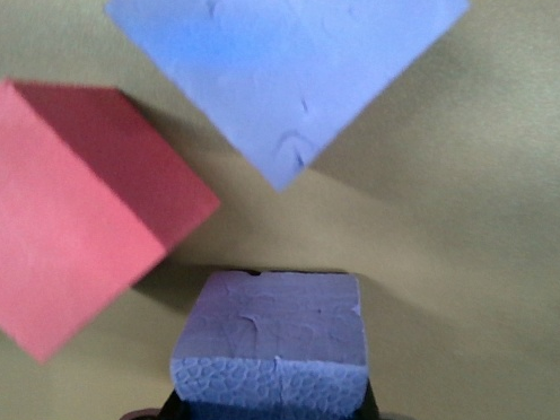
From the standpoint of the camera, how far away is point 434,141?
0.161m

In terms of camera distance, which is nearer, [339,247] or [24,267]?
[24,267]

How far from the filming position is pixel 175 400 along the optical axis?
13.1 centimetres

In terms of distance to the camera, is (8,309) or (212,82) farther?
(8,309)

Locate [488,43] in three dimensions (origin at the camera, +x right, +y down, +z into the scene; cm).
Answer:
(7.2, -5.8, 15.1)

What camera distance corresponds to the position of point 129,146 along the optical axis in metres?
0.145

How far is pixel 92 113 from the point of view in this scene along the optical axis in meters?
0.140

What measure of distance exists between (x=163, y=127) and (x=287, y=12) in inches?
3.39

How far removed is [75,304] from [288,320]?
0.206 ft

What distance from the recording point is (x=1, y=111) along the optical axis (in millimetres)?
116

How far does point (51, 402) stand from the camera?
8.50 inches

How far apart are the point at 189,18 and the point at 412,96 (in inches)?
3.42

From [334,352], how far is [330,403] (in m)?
0.014

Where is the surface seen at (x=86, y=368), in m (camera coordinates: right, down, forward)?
(-0.092, 0.076, 0.208)

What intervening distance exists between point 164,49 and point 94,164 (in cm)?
3.7

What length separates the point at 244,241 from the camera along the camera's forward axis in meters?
0.181

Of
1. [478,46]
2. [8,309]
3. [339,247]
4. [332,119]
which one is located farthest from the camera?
[339,247]

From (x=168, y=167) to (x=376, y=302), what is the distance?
0.099 m

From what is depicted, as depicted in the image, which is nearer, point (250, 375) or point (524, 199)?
point (250, 375)

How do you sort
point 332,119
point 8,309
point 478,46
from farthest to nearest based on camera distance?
point 478,46, point 8,309, point 332,119

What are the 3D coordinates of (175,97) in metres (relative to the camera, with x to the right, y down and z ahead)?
(-0.039, -0.042, 0.170)

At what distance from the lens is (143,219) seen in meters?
0.121

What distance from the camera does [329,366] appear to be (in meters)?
0.116
